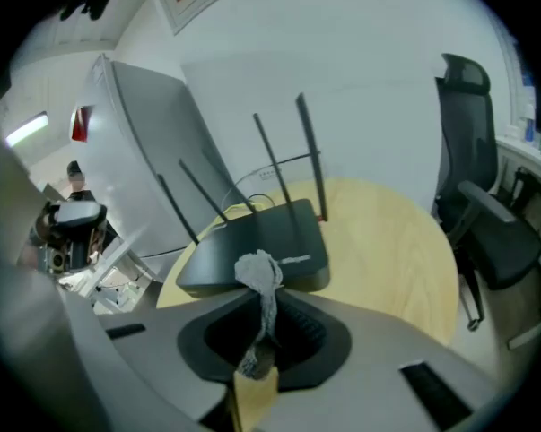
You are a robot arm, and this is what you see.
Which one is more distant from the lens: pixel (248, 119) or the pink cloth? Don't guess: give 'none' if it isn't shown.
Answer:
none
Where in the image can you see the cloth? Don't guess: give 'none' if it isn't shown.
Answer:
(260, 275)
